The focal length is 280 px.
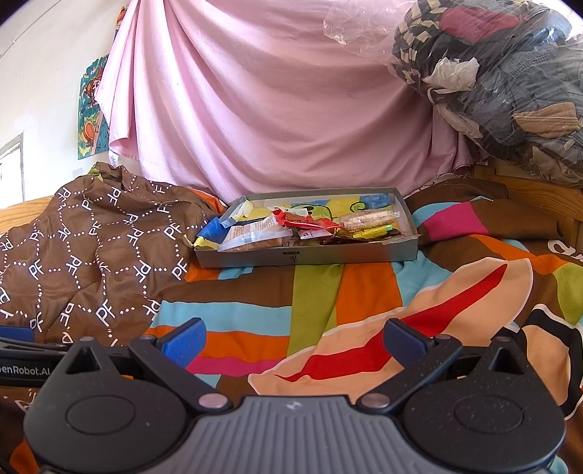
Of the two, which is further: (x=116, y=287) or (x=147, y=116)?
(x=147, y=116)

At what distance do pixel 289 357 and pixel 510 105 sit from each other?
491mm

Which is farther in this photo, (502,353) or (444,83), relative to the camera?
(444,83)

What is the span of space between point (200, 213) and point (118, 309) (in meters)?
0.235

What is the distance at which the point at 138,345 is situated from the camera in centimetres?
7.4

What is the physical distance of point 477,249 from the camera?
30.2 cm

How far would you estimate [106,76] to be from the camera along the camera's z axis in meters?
0.565

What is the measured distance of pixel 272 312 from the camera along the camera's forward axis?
342 millimetres

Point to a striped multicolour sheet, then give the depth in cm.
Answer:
(255, 315), 33.8 cm

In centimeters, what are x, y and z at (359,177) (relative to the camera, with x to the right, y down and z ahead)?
(15.2, -13.7, 60.7)

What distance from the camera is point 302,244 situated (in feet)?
1.286

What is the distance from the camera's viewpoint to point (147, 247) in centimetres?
40.9

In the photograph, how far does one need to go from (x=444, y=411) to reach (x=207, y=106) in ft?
2.393

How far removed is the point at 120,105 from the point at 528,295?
94.7 centimetres

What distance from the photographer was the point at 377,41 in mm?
472

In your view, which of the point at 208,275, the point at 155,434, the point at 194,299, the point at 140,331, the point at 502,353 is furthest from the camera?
the point at 208,275

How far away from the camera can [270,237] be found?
1.260 ft

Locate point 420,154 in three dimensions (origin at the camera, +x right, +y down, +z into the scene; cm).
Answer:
(30.8, -20.2, 59.8)
